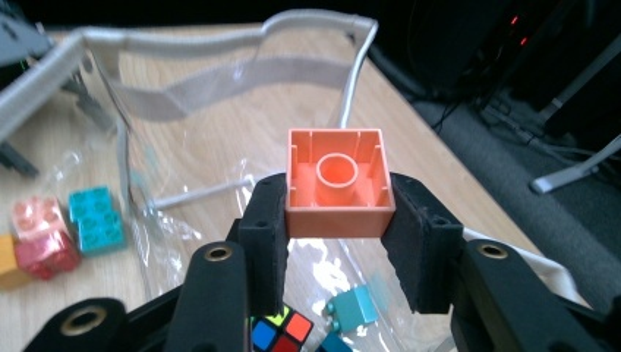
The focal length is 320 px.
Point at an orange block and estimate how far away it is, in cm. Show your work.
Position in the image: (334, 162)
Opposite edges: (340, 129), (340, 236)
Size in pixels = 236 - 129 = 107 px
Physical size ≈ 3.4 cm
Distance = focal length · physical size / size in pixels = 320 · 3.4 / 107 = 10.2 cm
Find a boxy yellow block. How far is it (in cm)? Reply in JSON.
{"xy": [18, 282], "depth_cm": 24.8}
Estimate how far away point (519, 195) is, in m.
1.390
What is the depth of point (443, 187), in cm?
42.8
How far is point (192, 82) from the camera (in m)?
0.201
